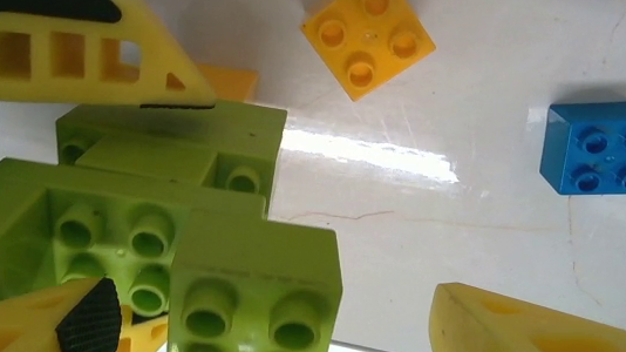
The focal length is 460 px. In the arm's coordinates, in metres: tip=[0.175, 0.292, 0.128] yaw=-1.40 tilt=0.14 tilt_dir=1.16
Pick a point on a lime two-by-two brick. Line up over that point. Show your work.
Lime two-by-two brick: at (257, 318)
Going straight down, the gripper lands at: (272, 301)
Gap right in the picture ~ -0.002 m
Gap up in the picture ~ 0.004 m
Picture right, in the arm's axes = (cos(yaw), sin(yaw)) = (cos(-1.40), sin(-1.40)) = (0.170, -0.985)
Picture up, in the arm's axes = (-sin(yaw), cos(yaw)) = (0.985, 0.170)
Move = gap right * picture right + gap up * picture up = -0.002 * (0.170, -0.985) + 0.004 * (0.985, 0.170) = (0.004, 0.003) m
New position = tip + move = (0.175, 0.292) + (0.004, 0.003) = (0.179, 0.295) m
Length of the move = sqrt(0.004**2 + 0.003**2) = 0.005 m
Lined up already (within 0.02 m)? 0.005 < 0.02, so yes
